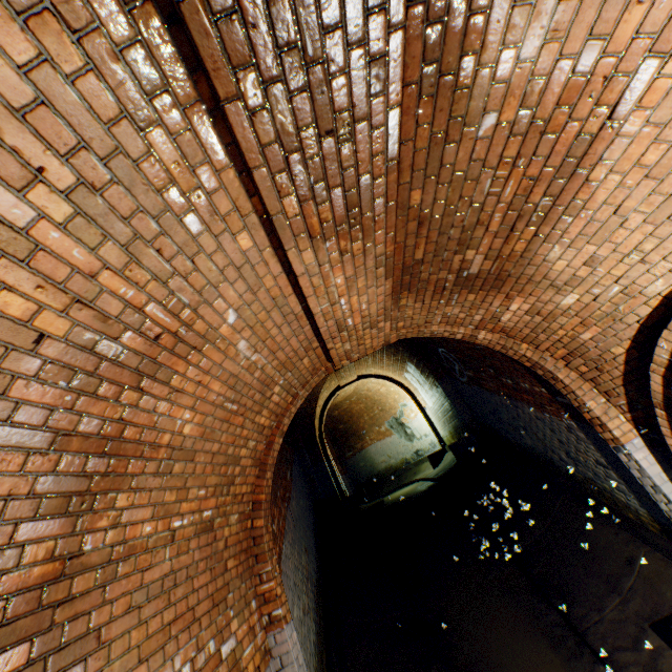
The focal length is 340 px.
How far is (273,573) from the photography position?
145 inches

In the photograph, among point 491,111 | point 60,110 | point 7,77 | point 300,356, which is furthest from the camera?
point 300,356

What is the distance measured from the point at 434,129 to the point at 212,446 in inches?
113

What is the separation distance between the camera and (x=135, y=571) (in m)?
2.06

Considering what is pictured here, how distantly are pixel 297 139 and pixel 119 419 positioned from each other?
174 cm

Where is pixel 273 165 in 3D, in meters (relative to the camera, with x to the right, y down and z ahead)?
(-0.30, -0.82, 1.62)

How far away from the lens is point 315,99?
4.73 feet

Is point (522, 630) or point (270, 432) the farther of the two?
point (522, 630)

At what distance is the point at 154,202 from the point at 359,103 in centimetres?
103

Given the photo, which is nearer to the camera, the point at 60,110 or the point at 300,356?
the point at 60,110

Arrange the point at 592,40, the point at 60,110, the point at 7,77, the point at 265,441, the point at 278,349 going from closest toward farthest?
the point at 7,77, the point at 60,110, the point at 592,40, the point at 278,349, the point at 265,441

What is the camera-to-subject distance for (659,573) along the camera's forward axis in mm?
4027

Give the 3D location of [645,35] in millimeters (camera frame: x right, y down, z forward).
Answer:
(1364, -1327, 1482)

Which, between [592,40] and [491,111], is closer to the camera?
[592,40]

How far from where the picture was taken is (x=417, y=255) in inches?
120

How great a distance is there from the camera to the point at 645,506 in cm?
419

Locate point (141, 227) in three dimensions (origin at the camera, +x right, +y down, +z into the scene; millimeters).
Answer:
(-881, -491, 1520)

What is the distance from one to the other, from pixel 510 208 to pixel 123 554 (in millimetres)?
3432

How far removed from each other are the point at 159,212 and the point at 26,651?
1.96 meters

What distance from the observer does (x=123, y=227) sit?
1458 mm

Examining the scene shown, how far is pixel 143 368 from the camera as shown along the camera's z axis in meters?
1.92

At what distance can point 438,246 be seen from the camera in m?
2.94

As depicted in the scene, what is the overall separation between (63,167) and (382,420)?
56.6 feet
